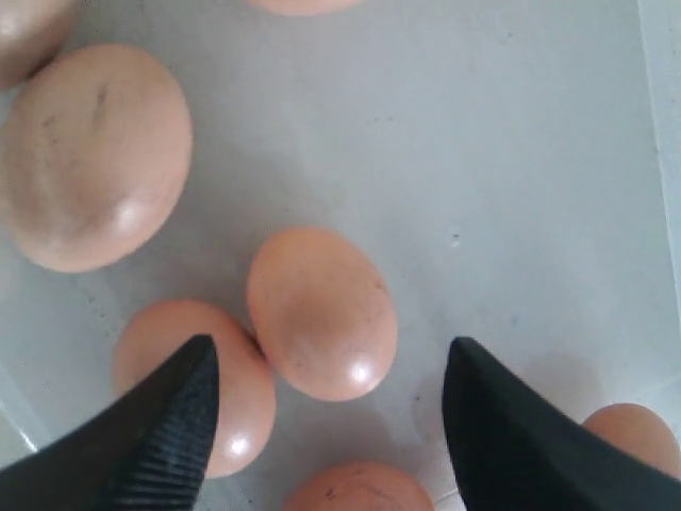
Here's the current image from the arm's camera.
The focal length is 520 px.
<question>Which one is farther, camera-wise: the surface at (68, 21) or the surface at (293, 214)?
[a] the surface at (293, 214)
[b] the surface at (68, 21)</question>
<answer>a</answer>
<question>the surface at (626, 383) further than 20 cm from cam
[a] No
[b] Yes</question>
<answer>b</answer>
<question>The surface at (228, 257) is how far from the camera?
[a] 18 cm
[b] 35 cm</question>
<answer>a</answer>
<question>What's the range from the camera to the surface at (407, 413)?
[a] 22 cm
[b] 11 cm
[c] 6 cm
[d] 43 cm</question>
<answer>a</answer>
